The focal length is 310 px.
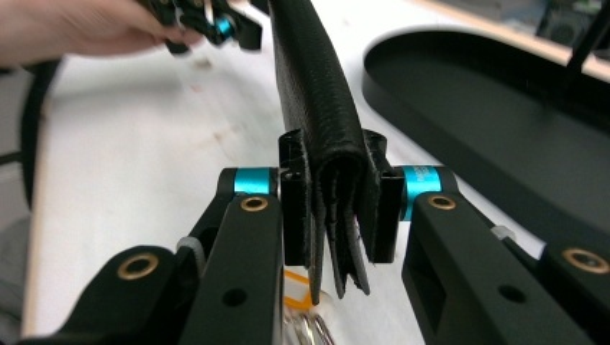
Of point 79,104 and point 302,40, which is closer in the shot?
point 302,40

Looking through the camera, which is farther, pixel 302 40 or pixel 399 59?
pixel 399 59

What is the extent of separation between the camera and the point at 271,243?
0.201ft

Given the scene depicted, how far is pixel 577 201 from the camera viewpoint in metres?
0.208

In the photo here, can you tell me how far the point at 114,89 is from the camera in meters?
0.349

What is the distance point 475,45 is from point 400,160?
0.602 ft

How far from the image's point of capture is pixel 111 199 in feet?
0.772

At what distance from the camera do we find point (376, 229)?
0.089 m

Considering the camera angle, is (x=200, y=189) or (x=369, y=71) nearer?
(x=200, y=189)

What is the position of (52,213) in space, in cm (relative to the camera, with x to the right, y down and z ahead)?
(-18.6, 3.0, 22.8)

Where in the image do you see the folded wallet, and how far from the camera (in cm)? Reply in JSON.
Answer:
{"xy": [312, 92], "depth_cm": 10.8}

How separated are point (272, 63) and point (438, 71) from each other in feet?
0.609

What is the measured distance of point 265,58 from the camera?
0.383 metres

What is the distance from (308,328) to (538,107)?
0.281 metres

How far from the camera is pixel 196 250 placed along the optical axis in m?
0.069

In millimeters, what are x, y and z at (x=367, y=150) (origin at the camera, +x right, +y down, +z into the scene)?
(19, -7, 96)

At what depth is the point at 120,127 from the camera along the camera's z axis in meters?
0.299

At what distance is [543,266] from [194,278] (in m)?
0.071
